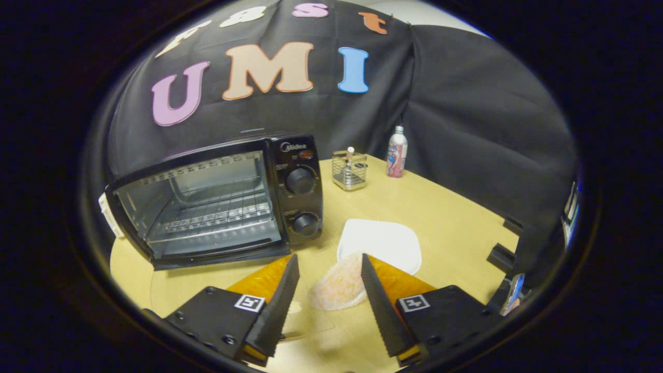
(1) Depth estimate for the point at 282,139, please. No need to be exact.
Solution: The camera is 17 centimeters from the point at 282,139.
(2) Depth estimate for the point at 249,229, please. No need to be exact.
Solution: The camera is 25 centimeters from the point at 249,229.
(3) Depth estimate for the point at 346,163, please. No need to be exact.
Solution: The camera is 43 centimeters from the point at 346,163.
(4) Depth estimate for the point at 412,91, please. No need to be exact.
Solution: The camera is 74 centimeters from the point at 412,91.
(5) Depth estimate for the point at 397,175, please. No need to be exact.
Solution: The camera is 56 centimeters from the point at 397,175.
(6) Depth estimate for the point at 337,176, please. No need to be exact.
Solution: The camera is 49 centimeters from the point at 337,176.
